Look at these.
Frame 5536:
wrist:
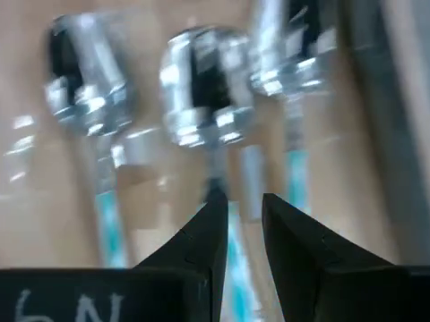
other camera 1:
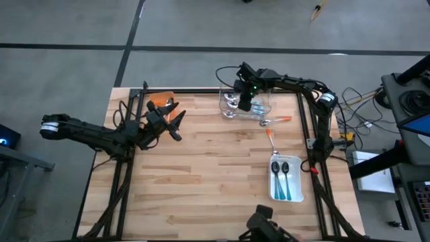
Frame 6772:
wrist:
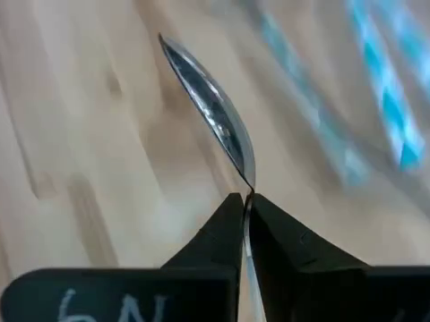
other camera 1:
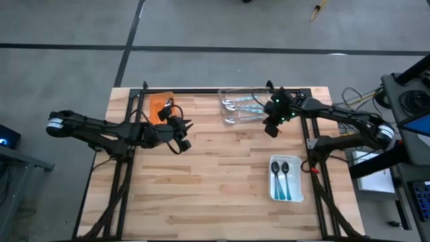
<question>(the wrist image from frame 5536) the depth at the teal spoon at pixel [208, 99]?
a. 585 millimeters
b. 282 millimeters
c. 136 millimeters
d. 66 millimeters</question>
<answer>c.</answer>
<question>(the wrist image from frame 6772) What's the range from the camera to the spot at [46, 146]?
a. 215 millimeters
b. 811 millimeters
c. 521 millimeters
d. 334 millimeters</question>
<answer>a.</answer>
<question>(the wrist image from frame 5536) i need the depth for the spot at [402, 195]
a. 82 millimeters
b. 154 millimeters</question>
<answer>b.</answer>
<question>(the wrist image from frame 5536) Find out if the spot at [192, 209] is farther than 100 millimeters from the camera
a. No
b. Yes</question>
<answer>b.</answer>
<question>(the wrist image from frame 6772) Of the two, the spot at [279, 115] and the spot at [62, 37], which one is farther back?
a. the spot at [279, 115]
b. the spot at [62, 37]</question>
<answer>b.</answer>
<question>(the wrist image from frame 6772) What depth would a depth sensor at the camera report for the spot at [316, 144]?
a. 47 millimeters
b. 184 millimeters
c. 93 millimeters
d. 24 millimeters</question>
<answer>b.</answer>
